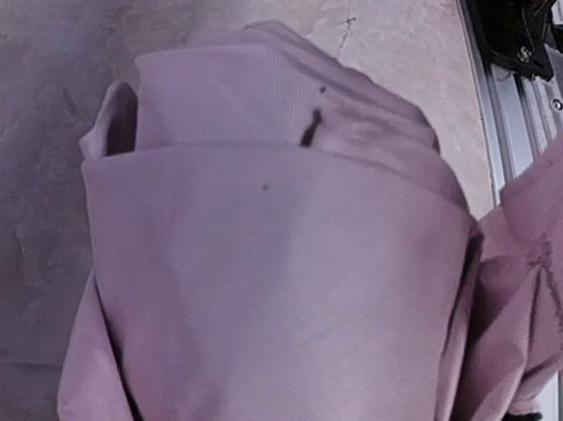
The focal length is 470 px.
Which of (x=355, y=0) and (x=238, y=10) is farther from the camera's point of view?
(x=355, y=0)

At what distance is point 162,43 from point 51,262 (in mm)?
139

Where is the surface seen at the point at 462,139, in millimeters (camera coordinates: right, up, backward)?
(113, 45, -279)

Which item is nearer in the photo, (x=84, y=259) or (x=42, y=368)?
(x=42, y=368)

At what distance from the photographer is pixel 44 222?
19.4cm

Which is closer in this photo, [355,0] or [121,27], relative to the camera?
[121,27]

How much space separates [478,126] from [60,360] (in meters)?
0.273

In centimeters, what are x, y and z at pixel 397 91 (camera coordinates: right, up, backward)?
(7.2, 7.4, -28.2)

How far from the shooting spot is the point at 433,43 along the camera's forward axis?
315 millimetres

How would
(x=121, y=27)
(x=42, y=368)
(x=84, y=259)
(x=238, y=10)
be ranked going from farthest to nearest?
(x=238, y=10) > (x=121, y=27) > (x=84, y=259) > (x=42, y=368)

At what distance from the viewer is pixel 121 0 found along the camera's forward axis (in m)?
0.262

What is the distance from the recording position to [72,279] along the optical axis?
0.187 metres

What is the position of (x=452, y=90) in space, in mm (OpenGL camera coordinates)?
(115, 81, -296)

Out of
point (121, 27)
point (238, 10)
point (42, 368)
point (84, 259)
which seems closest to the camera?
point (42, 368)

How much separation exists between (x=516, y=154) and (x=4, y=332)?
0.309 m

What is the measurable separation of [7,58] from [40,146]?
68 millimetres

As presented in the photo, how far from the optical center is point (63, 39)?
23.9cm

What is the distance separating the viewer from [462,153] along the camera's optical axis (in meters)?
0.274

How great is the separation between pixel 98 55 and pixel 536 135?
11.46 inches

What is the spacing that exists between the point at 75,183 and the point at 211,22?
0.132m

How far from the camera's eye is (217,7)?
27.7 cm

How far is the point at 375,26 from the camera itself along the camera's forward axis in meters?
0.305

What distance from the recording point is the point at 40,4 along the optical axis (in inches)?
9.70
